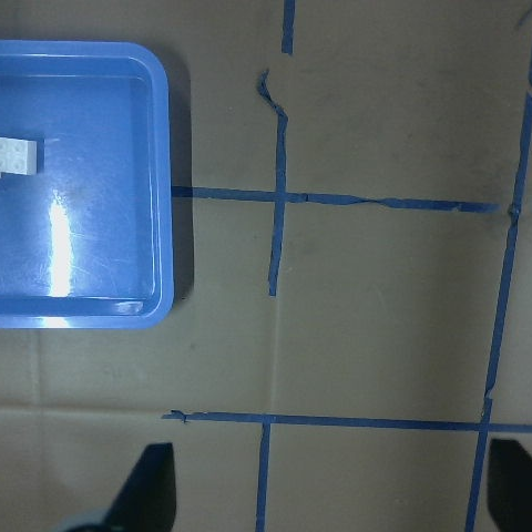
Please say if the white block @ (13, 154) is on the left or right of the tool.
Left
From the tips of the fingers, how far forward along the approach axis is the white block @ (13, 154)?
33cm
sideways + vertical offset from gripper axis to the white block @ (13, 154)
27cm left and 13cm up
